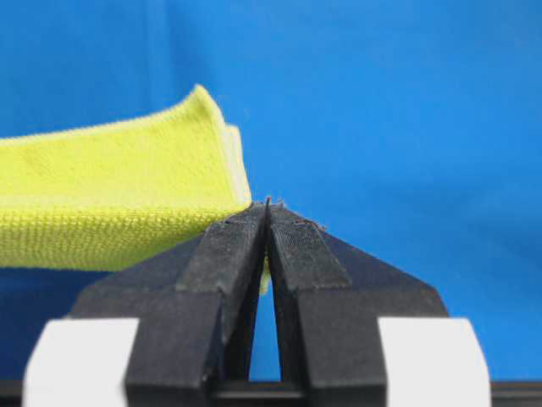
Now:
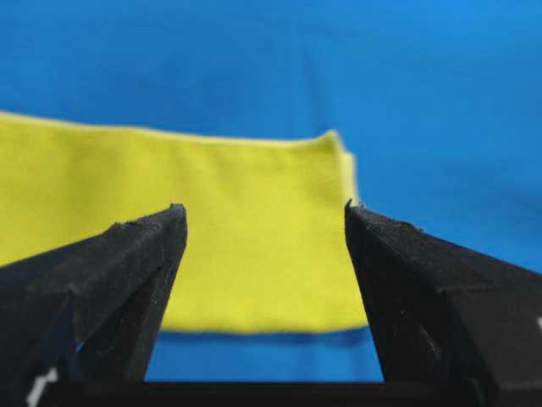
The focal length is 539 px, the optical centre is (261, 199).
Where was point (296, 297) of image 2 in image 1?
out of view
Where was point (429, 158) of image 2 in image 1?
[359, 162]
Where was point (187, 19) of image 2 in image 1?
out of view
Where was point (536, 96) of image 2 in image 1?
[524, 23]
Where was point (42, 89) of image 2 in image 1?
out of view
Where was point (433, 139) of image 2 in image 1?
[363, 125]
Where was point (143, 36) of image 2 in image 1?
out of view
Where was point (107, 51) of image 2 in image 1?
out of view
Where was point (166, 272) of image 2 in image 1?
on the gripper
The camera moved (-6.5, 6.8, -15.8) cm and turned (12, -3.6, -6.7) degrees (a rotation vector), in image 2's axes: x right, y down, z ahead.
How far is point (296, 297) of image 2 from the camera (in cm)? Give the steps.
In image 1: out of view, so can't triangulate
Depth by eye ≈ 31.1 cm
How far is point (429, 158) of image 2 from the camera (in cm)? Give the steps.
In image 1: (359, 162)
Lens distortion: small
With the camera's turn undone = (359, 162) rotated by (-12, 3.6, 6.7) degrees = (393, 290)
Parallax in y = 290 − 158 = 132 px
Pixels from centre = 290 − 199 = 91 px
Depth = (focal length × move down − pixels from centre × move ahead) ÷ parallax = (539 × 6.8 − 91 × (-15.8)) ÷ 132 = (3665.2 − (-1437.8)) ÷ 132 = 5103 ÷ 132 = 38.7 cm
